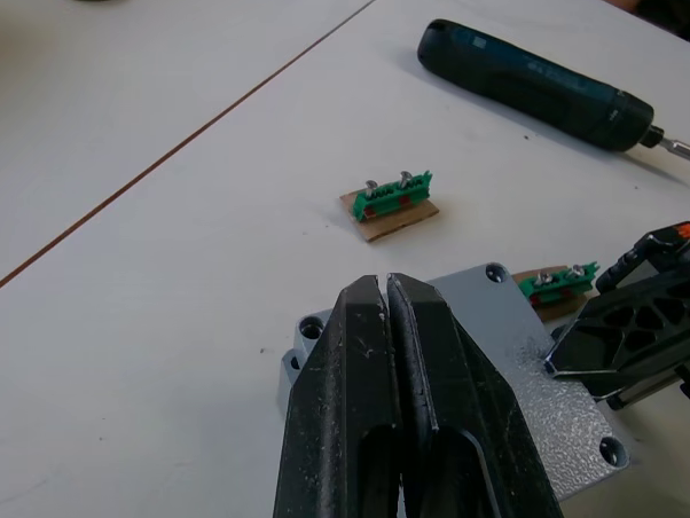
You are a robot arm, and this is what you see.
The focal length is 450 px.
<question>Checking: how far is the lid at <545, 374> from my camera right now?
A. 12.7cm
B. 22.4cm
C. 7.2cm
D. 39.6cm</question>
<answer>A</answer>
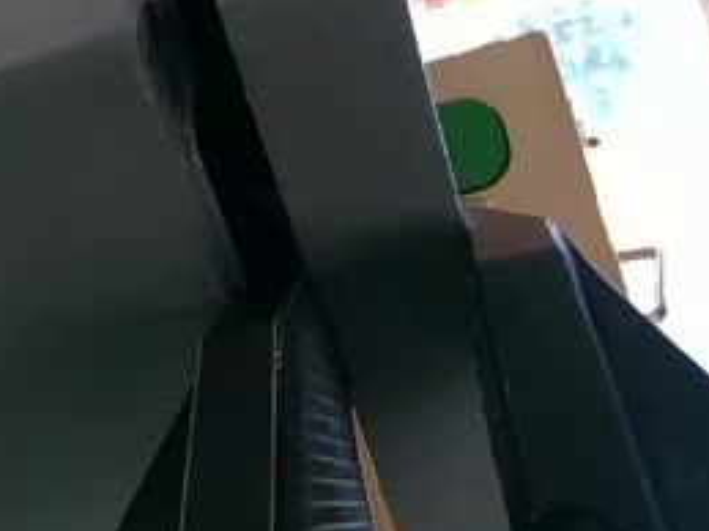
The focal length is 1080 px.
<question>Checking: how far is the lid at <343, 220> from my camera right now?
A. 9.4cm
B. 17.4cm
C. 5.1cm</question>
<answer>A</answer>
